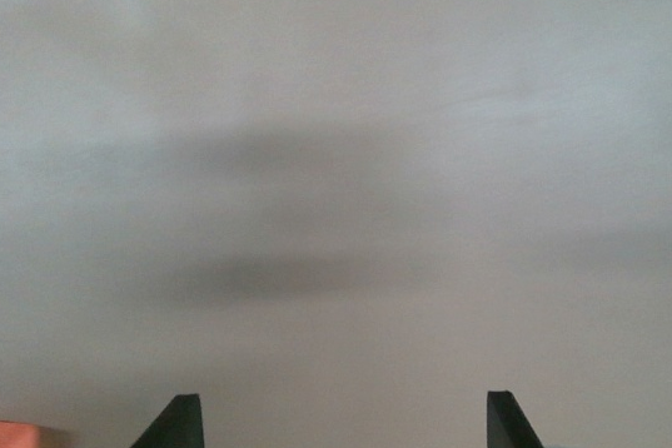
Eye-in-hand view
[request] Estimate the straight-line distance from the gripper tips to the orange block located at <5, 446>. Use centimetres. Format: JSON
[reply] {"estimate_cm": 39.2}
